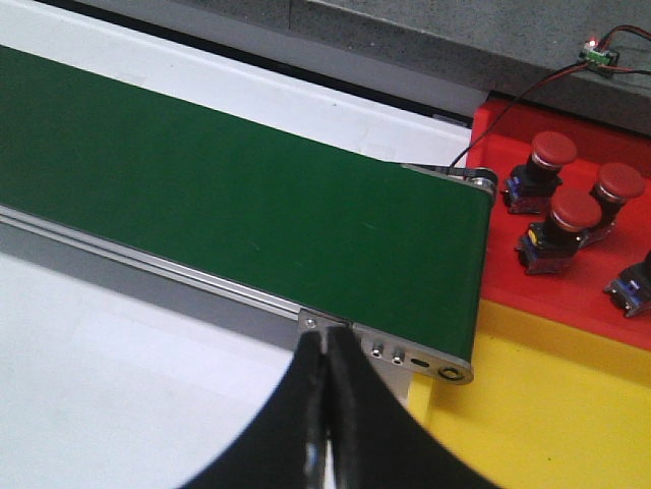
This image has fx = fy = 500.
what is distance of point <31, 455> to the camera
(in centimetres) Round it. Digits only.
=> 31
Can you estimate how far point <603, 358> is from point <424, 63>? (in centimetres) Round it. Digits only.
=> 31
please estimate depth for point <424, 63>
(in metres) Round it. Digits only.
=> 0.50
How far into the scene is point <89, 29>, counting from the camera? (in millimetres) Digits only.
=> 580
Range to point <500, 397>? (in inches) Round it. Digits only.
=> 14
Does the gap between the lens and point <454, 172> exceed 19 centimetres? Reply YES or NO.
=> YES
